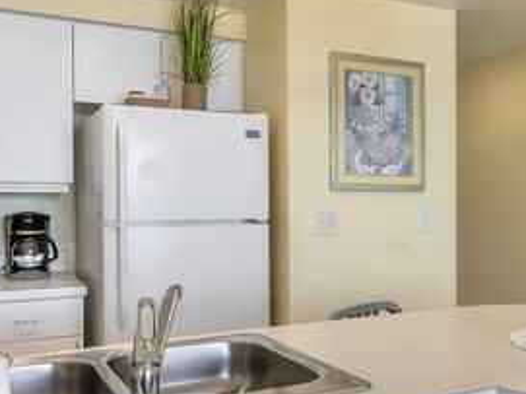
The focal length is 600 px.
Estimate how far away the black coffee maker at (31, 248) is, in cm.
288.3
